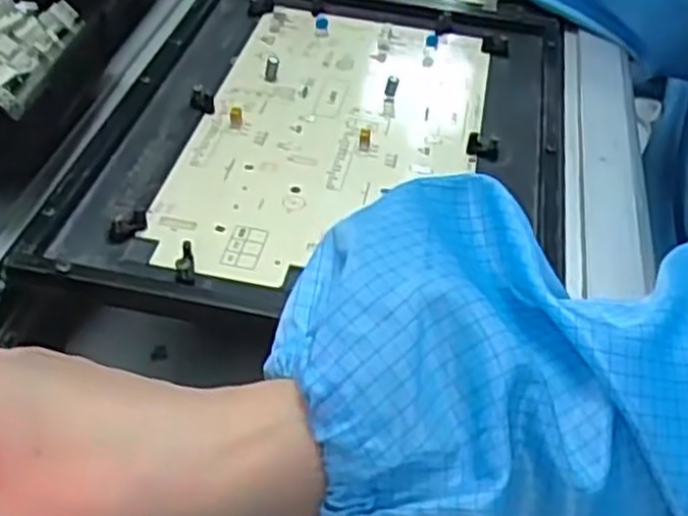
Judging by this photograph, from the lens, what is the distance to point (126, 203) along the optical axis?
440 millimetres

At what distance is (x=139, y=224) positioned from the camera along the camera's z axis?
0.423m

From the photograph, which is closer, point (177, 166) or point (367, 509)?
point (367, 509)

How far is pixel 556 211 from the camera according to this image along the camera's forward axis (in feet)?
1.494

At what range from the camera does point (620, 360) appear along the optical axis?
0.788ft

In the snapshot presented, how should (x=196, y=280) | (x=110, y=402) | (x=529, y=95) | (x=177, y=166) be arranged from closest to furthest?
(x=110, y=402) < (x=196, y=280) < (x=177, y=166) < (x=529, y=95)

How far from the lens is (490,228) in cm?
29.0

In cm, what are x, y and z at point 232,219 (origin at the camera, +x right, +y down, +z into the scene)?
(-6.1, -2.1, 43.8)

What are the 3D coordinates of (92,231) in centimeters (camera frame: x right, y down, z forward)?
(-13.3, -1.4, 42.5)

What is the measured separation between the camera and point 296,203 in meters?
0.452

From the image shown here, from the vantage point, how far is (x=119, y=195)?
444mm

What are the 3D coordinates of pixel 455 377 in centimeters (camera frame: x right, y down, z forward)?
(3.1, 3.4, 22.8)

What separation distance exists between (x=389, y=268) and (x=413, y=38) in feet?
1.191

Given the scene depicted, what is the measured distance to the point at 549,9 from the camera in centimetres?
60.4

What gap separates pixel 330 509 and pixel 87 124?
32.1cm

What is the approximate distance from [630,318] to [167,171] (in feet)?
0.996

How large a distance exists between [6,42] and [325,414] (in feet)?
1.186

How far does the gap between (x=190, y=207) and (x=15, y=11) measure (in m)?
0.165

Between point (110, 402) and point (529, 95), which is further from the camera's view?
point (529, 95)

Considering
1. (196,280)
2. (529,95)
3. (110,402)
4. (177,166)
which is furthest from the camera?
(529,95)

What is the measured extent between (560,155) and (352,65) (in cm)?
16.1

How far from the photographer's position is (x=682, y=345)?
253 mm
